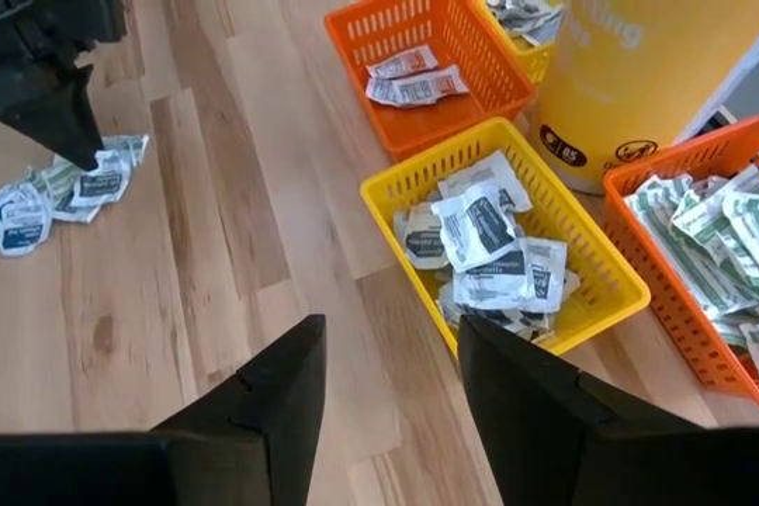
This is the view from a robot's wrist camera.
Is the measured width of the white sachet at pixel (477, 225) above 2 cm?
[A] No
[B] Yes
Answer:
B
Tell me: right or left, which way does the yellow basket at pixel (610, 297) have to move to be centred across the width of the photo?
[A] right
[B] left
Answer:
B
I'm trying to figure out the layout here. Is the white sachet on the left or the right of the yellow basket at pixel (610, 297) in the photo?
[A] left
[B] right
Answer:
A
